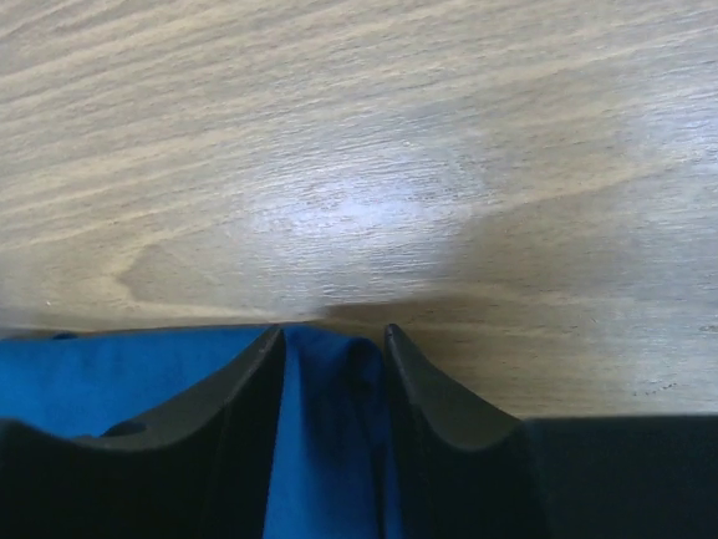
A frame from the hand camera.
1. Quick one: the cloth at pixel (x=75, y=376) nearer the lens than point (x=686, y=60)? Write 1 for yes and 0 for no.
0
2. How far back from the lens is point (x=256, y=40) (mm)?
152 millimetres
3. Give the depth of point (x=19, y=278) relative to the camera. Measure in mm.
217 millimetres
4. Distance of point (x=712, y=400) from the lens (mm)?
123 millimetres
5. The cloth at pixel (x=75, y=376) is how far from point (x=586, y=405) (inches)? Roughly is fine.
7 inches
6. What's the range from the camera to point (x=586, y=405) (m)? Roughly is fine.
0.13 metres
